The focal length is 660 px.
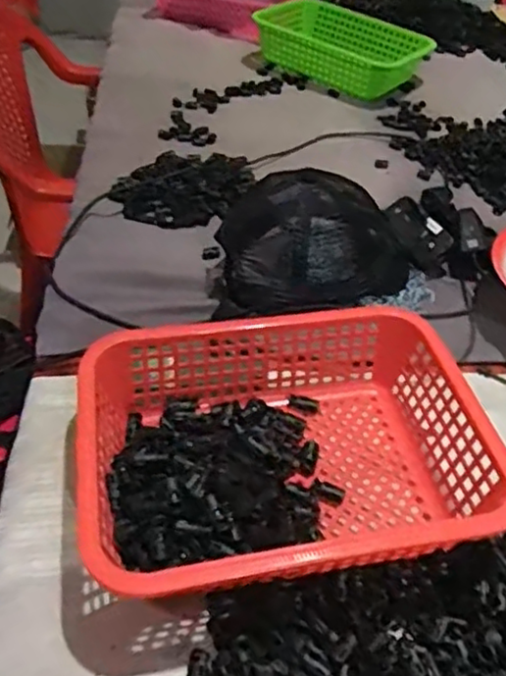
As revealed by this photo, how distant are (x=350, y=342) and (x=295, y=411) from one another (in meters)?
0.078

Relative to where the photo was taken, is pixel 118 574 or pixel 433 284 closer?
pixel 118 574

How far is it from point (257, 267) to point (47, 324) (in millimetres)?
229

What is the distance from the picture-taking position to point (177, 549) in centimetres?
44.3

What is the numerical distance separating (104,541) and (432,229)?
0.511 m

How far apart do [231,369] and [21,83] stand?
0.724m

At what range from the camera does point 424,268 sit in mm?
769

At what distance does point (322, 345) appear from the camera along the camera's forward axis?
59.0 cm

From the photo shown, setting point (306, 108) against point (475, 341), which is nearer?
point (475, 341)

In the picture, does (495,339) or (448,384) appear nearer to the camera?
(448,384)

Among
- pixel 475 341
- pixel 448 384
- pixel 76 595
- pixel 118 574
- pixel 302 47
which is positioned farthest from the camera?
pixel 302 47

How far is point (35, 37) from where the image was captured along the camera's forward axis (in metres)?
1.000

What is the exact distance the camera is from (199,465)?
482 millimetres

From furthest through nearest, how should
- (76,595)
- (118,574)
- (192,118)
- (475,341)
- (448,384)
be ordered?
(192,118) > (475,341) > (448,384) > (76,595) > (118,574)

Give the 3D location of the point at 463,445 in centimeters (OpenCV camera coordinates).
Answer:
(16.2, 8.2, 52.2)

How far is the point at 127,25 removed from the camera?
122.1 cm

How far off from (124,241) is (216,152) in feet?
0.805

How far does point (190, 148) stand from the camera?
89.5cm

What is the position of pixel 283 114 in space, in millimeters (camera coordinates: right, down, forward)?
(48, -349, 1007)

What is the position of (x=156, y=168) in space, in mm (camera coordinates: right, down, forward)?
(-124, -218, 832)

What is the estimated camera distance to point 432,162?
0.945m

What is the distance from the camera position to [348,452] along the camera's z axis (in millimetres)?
576

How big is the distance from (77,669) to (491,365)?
17.99 inches
